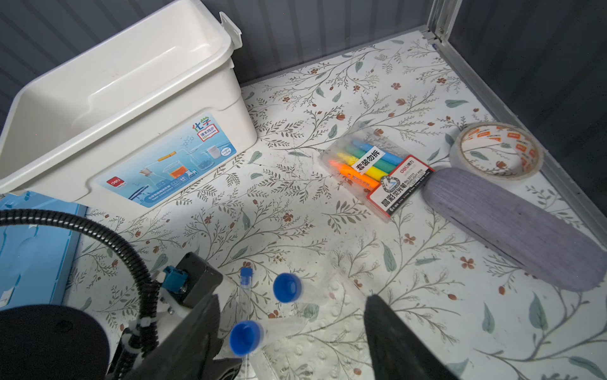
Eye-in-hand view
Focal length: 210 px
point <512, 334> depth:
21.2 centimetres.
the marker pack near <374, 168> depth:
31.1 centimetres.
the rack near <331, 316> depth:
25.4 centimetres.
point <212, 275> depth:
17.5 centimetres.
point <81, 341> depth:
10.2 centimetres.
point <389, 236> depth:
28.0 centimetres.
